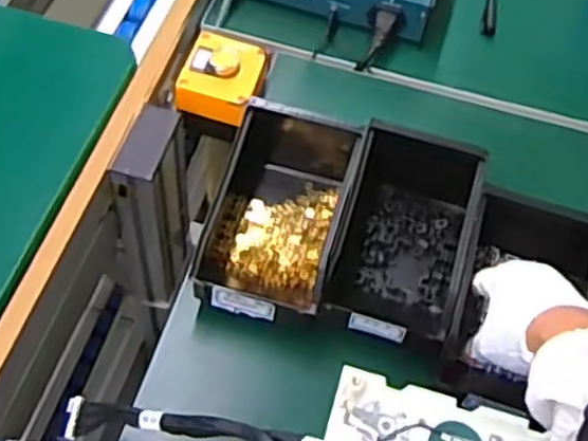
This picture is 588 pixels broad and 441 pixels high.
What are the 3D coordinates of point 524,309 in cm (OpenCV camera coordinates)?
(15.8, 6.1, 55.7)

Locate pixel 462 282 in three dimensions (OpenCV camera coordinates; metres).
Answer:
(0.129, 0.048, 0.620)

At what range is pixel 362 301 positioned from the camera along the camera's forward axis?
26.38 inches

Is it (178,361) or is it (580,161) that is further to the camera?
(580,161)

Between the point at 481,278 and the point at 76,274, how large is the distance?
13.05 inches

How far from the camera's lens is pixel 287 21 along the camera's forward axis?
0.843 meters

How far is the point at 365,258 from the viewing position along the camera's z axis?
26.99 inches

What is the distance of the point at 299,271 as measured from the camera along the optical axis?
67.5 cm

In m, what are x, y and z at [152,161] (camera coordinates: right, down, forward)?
(-0.123, -0.051, 0.694)

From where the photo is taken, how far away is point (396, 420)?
1.534 feet

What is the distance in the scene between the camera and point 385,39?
810 mm

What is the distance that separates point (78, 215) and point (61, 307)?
0.080 m

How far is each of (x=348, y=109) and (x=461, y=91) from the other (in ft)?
0.373

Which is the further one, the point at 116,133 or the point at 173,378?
the point at 116,133

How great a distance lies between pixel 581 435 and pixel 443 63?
19.52 inches

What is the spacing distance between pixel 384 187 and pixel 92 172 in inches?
10.16

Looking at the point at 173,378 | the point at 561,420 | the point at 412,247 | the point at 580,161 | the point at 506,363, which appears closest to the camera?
the point at 561,420

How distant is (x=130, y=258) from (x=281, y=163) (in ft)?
0.632

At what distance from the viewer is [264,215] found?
70.8 centimetres

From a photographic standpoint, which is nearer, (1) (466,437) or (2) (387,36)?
(1) (466,437)

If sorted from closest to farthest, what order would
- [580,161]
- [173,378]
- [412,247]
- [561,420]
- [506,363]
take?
[561,420], [506,363], [173,378], [412,247], [580,161]

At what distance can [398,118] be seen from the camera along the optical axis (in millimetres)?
806

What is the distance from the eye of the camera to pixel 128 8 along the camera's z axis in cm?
82.9
